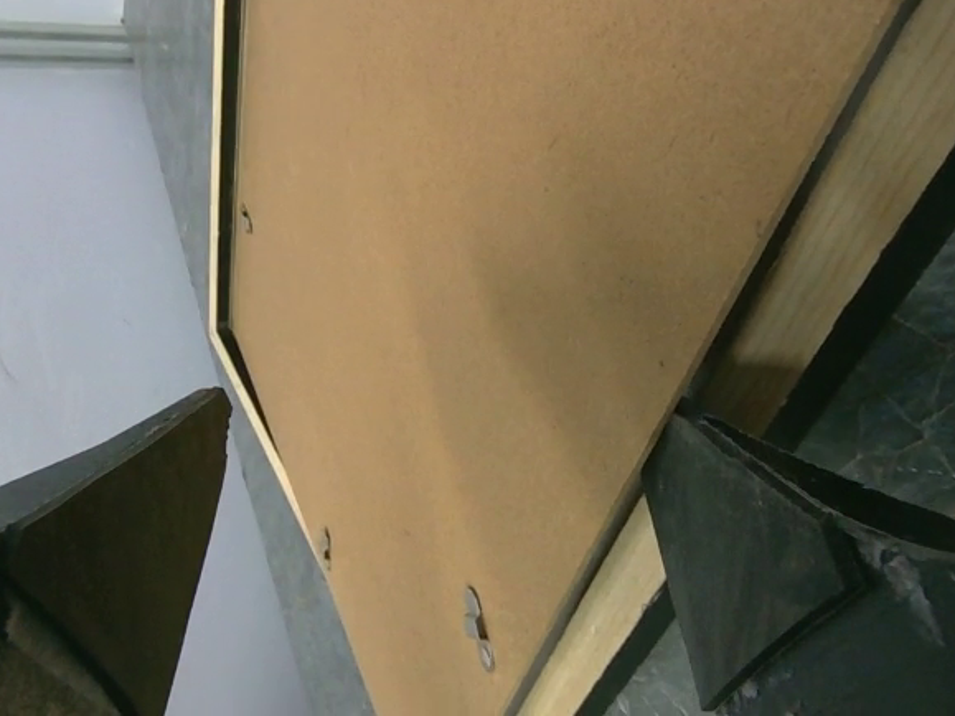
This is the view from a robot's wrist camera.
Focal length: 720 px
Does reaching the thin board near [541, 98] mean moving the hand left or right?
Right.
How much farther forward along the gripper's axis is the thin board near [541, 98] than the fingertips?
6.1 centimeters.
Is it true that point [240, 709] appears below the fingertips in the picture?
Yes.
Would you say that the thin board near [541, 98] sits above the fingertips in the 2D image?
Yes.
